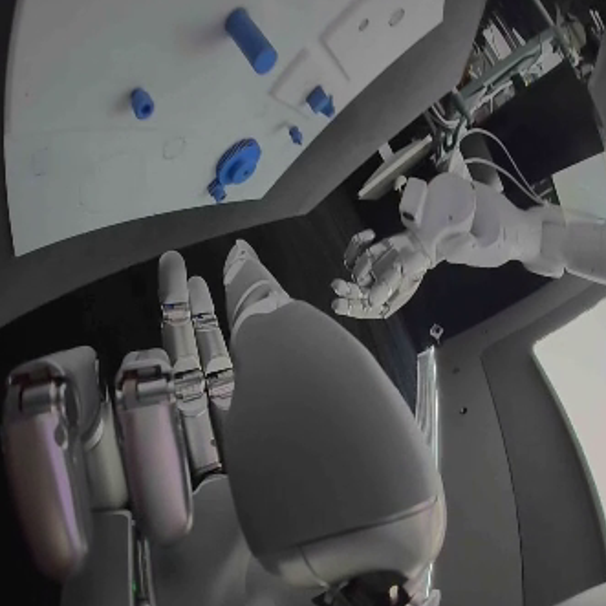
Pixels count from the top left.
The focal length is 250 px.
* **the spot at pixel <270, 130> camera depth:** 27.6 cm
* **lens-to-spot at pixel <376, 90> distance:** 35.5 cm
* **lens-to-spot at pixel <301, 185> distance:** 56.2 cm
* **depth at the spot at pixel <107, 165>:** 14.0 cm
* **the spot at pixel <304, 282> farther than the spot at pixel <478, 249> by:** 102.0 cm
* **depth of the spot at pixel <304, 118>:** 29.6 cm
